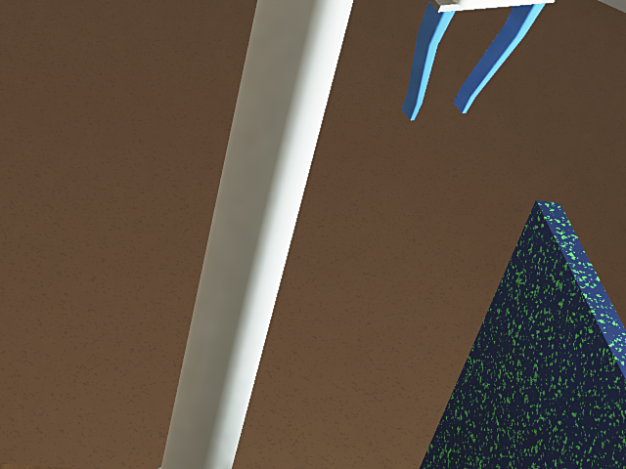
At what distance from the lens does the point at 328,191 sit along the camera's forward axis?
280.8cm

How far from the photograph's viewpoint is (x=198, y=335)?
2.926 ft

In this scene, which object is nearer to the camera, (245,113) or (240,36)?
(245,113)

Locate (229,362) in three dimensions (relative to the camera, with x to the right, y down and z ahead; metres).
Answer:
(-0.049, 0.075, 0.894)

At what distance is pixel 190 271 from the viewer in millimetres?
2499

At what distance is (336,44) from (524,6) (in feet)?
1.42

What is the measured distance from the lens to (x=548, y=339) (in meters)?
1.10

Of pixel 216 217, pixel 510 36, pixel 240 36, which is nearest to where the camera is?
pixel 216 217

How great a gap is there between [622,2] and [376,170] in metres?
1.25

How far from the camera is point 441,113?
3170 millimetres

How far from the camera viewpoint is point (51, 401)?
7.102 ft

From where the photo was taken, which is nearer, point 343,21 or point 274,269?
point 343,21

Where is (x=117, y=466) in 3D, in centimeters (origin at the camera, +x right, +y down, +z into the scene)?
(-26.9, 32.1, 209.7)

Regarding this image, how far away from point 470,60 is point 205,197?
0.96 m

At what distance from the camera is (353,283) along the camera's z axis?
2.60 meters

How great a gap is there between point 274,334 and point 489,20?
1.45 meters

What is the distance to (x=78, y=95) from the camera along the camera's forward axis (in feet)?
9.33

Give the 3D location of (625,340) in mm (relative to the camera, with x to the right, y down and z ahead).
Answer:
(211, 72, 1023)

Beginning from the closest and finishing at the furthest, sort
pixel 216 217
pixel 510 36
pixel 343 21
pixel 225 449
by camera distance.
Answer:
pixel 343 21 → pixel 216 217 → pixel 225 449 → pixel 510 36

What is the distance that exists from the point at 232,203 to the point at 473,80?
0.42 metres

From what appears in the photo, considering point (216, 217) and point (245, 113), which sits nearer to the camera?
point (245, 113)

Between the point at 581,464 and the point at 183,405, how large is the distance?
283 millimetres

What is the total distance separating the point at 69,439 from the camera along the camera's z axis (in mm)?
2114
